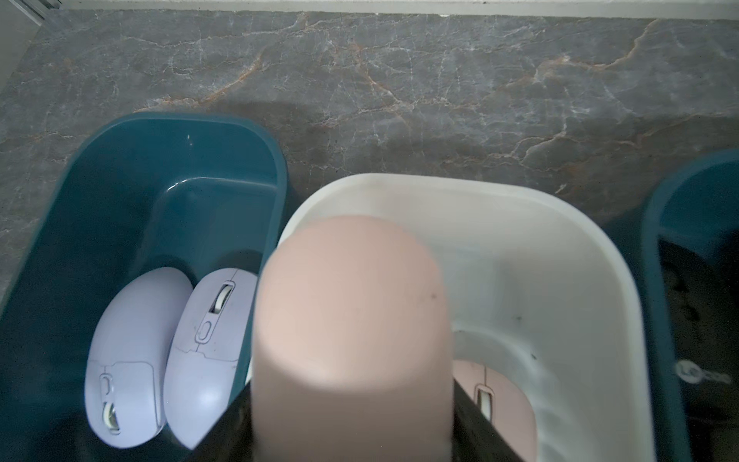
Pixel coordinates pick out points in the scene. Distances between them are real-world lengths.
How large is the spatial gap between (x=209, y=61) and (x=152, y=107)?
74 millimetres

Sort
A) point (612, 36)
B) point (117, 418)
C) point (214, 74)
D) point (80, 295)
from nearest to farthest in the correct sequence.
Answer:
point (117, 418), point (80, 295), point (612, 36), point (214, 74)

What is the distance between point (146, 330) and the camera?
0.172 m

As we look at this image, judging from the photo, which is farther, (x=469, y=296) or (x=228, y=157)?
(x=228, y=157)

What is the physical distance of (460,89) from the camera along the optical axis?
0.718 feet

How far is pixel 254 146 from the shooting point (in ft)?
0.562

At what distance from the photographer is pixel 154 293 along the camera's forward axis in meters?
0.184

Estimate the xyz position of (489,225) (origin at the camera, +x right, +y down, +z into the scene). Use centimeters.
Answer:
(6.9, -0.3, 13.2)

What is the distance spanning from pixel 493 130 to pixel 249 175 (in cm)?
19.7

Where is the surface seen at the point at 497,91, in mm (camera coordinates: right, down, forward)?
(117, -108, 213)

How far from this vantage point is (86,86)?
0.964 feet

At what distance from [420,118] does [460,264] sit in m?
0.123

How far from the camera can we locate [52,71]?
311mm

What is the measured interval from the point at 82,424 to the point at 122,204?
15.1cm

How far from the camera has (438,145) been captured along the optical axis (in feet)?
0.684

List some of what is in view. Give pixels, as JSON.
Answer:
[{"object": "pink mouse", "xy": [351, 320]}]

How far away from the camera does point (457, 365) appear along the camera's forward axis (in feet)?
0.454

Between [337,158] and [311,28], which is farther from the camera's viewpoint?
[311,28]
